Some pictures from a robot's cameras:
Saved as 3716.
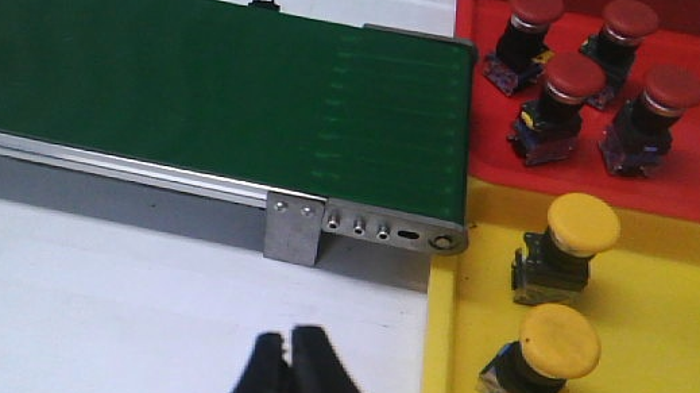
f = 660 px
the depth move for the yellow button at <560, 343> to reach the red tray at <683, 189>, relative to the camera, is farther
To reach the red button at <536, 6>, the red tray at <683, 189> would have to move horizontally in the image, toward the left.
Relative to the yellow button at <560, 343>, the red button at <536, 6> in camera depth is farther.
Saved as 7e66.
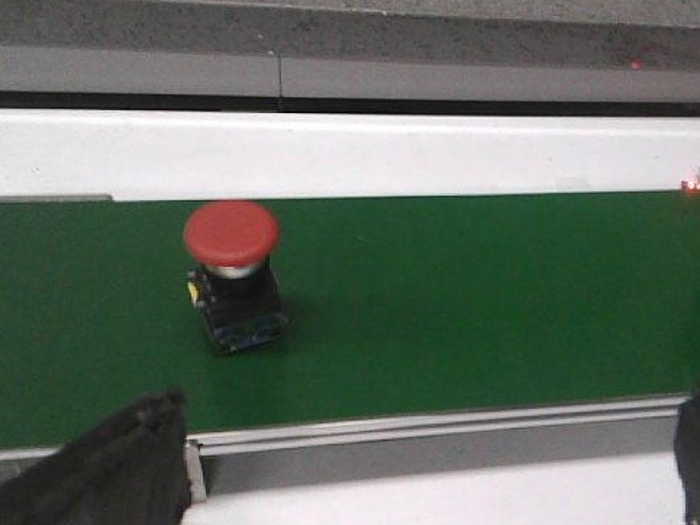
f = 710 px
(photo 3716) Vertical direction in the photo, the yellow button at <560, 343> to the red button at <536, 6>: up.
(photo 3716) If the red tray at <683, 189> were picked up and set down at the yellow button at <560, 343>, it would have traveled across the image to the left.
